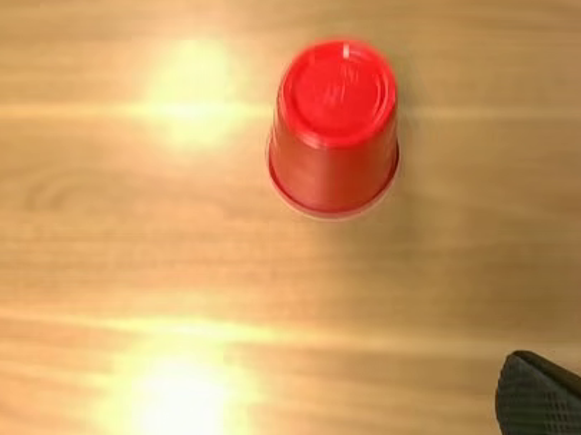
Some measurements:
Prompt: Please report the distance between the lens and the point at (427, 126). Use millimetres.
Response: 412

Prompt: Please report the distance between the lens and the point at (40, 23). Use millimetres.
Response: 441

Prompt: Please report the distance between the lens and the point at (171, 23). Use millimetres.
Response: 435

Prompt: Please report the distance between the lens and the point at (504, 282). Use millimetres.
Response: 391

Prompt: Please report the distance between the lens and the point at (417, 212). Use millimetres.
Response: 402

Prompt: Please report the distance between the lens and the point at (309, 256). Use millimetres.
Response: 399

